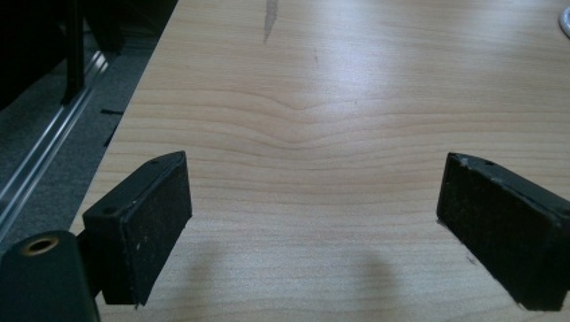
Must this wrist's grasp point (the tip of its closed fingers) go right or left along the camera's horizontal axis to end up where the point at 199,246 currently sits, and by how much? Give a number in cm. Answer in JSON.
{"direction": "left", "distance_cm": 5.1}

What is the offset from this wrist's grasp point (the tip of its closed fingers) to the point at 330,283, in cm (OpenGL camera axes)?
(1.1, -4.9, -2.0)

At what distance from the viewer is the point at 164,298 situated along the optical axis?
0.126m

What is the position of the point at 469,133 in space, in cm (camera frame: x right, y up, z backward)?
(12.3, 1.9, -19.4)

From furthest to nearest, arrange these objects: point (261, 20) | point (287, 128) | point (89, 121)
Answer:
point (89, 121)
point (261, 20)
point (287, 128)

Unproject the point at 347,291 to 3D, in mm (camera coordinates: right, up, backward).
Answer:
(28, -59, -132)

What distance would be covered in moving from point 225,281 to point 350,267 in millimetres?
58

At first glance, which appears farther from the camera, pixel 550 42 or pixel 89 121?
pixel 89 121

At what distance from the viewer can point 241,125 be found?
0.616ft

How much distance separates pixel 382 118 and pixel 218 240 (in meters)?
0.132

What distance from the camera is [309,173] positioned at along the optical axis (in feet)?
0.551

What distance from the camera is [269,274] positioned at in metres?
0.135

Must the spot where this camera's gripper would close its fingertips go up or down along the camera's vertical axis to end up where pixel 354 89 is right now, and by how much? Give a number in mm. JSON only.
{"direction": "up", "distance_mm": 60}

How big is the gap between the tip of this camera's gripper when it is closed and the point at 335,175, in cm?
5.8

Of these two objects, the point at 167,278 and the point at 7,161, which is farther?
the point at 7,161

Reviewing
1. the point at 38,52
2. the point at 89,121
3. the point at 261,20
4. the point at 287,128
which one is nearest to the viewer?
the point at 287,128

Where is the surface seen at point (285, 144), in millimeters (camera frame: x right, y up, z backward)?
(0, 11, -180)

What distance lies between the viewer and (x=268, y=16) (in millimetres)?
267

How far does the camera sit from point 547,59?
9.90 inches

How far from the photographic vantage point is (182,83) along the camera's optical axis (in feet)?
0.685

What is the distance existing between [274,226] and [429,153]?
0.353 ft

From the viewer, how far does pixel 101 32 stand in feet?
3.980

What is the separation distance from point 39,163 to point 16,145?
0.124 meters

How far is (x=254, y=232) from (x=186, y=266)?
3.5 cm

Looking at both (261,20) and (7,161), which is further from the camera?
(7,161)

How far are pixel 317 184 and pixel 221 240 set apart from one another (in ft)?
0.197

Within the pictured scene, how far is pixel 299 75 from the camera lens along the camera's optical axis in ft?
0.720
